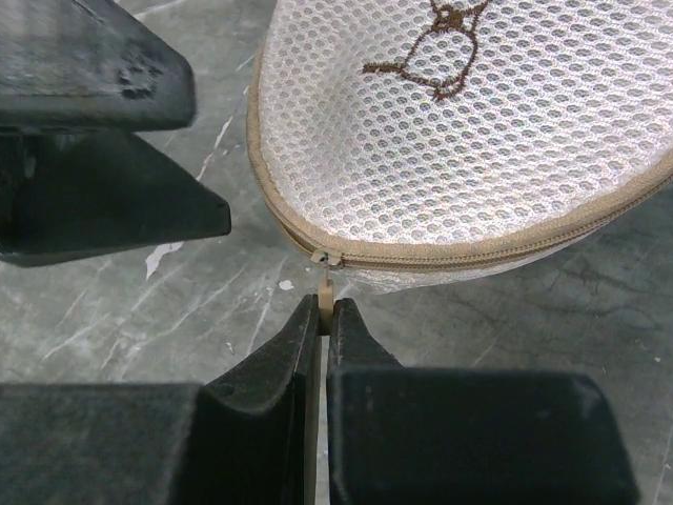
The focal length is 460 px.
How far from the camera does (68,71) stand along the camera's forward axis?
0.076 metres

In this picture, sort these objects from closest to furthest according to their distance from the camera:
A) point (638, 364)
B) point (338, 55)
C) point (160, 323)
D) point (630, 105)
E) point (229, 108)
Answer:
1. point (630, 105)
2. point (338, 55)
3. point (638, 364)
4. point (160, 323)
5. point (229, 108)

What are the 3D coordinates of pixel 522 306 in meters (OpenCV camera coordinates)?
(0.094, 0.027, 0.228)

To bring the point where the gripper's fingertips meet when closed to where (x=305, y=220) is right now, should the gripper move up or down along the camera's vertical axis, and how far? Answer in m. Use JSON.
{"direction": "up", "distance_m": 0.028}

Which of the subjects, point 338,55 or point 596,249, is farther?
point 596,249

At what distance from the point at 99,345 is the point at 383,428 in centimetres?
28.9

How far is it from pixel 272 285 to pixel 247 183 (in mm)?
66

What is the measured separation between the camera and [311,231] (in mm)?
136

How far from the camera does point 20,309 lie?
0.969 ft

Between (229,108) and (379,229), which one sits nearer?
(379,229)

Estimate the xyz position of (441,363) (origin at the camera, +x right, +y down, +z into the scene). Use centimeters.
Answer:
(5.3, 5.6, 23.0)

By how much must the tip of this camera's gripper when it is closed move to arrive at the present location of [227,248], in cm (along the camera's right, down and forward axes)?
(-6.3, -2.0, 12.4)

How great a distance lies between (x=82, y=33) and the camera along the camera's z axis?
77 millimetres

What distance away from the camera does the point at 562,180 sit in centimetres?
11.4

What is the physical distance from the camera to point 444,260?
119 millimetres

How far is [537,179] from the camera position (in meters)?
0.117

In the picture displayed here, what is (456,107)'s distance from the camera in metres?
0.131

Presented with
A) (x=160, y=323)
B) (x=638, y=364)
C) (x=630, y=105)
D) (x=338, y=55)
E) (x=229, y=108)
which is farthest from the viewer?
(x=229, y=108)

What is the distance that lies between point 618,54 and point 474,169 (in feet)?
0.158

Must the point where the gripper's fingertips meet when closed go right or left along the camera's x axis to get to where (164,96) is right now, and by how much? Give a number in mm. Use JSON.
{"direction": "left", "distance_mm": 28}

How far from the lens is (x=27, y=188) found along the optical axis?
157 millimetres

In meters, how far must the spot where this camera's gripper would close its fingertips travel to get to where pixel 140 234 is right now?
0.071

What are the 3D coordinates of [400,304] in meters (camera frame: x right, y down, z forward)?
(0.034, 0.028, 0.242)

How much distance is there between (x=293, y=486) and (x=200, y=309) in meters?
0.216

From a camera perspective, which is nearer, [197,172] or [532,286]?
[532,286]
